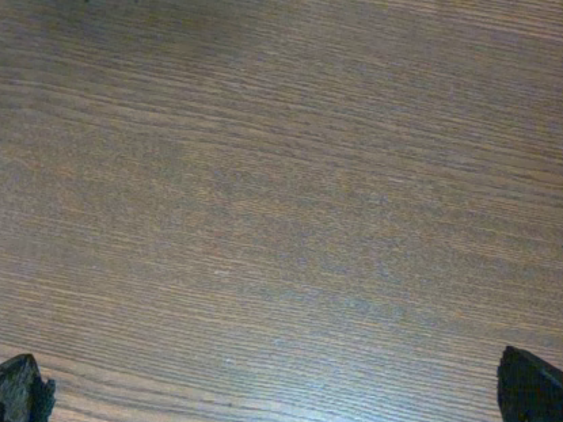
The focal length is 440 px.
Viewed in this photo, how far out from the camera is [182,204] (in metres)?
0.26

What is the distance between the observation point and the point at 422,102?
0.28 m

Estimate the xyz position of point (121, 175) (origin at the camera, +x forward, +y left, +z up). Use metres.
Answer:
(0.257, 0.095, 0.021)

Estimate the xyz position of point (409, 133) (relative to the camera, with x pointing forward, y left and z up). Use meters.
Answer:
(0.277, -0.078, 0.048)

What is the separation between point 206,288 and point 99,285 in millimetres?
63

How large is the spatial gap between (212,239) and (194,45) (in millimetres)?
119

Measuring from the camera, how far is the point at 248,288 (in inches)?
10.20

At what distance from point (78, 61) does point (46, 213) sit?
0.09 m

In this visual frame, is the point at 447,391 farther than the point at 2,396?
Yes

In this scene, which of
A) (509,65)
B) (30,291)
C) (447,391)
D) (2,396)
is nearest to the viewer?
(2,396)

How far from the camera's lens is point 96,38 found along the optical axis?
26.2 cm

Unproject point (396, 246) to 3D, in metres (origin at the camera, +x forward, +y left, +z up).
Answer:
(0.270, -0.069, -0.021)

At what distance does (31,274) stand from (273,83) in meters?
0.18

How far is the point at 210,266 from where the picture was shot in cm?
25.8

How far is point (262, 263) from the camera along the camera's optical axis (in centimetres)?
26.1

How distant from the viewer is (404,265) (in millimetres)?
270

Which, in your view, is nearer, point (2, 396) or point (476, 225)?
point (2, 396)

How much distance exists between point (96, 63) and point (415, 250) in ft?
0.73

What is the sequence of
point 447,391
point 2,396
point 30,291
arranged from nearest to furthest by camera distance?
point 2,396
point 30,291
point 447,391

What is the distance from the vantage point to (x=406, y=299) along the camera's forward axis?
0.880ft

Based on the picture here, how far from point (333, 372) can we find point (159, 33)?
0.753ft

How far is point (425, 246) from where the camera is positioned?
0.27 metres

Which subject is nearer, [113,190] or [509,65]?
[113,190]
